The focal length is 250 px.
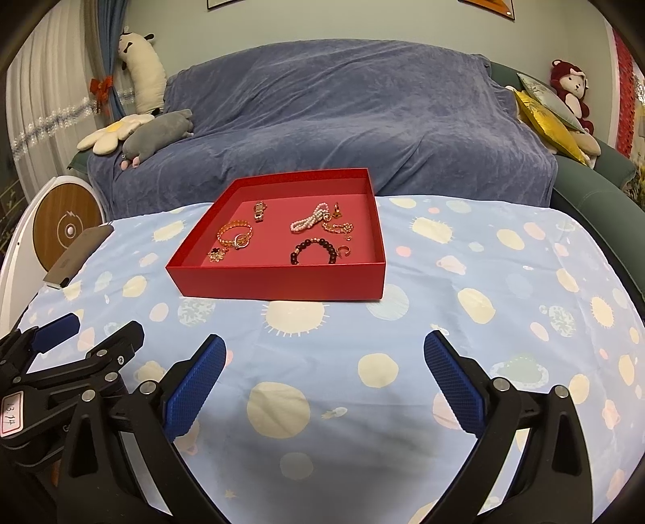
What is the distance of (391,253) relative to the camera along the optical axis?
306mm

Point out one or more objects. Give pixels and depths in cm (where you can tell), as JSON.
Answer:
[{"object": "shallow red box", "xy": [278, 280], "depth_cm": 23.8}, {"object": "gold chain bracelet", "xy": [235, 235]}, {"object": "grey phone-like slab", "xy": [79, 256]}, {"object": "black flower charm", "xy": [218, 254], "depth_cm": 32.9}, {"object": "dark bead bracelet", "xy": [315, 250]}, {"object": "pearl bracelet", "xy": [311, 218]}]

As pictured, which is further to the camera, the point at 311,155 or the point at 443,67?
the point at 443,67

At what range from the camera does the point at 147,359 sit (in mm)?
203

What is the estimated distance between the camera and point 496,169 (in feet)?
2.35

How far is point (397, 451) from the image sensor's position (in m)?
0.14

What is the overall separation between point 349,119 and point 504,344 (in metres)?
0.99

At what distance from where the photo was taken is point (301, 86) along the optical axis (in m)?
0.98

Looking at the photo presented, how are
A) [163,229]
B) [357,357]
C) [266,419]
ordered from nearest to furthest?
[266,419], [357,357], [163,229]

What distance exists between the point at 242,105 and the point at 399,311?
1.27 meters

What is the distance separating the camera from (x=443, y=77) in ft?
3.09

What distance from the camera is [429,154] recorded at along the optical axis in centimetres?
73.7

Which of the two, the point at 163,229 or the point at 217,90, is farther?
the point at 217,90

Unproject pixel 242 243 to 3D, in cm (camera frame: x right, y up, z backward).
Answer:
(-11.6, 2.6, -34.3)

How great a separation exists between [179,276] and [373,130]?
2.628ft

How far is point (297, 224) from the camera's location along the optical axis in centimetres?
35.5

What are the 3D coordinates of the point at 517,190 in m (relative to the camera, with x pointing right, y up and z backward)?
(0.761, 0.281, -0.723)

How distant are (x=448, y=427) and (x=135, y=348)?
0.763ft
